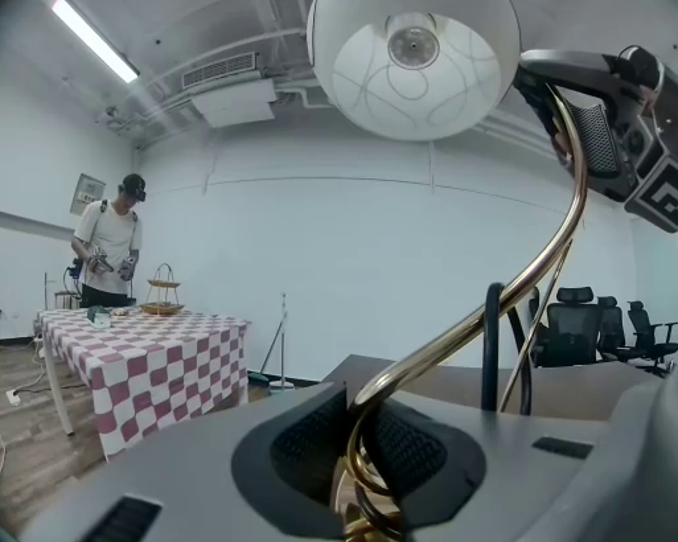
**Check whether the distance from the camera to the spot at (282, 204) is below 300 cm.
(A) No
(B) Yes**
B

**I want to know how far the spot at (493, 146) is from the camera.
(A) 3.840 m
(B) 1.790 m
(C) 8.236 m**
B

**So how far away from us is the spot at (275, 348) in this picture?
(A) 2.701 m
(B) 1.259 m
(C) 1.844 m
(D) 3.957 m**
C

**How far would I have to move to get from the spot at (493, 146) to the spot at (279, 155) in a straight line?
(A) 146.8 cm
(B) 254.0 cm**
B

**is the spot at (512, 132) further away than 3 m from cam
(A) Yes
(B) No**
B

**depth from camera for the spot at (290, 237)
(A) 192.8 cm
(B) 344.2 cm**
A

